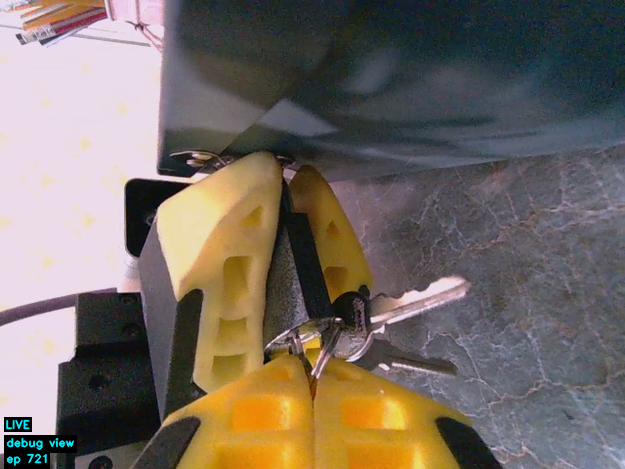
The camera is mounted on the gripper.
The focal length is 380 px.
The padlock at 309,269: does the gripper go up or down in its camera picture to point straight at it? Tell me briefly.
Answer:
I'd say up.
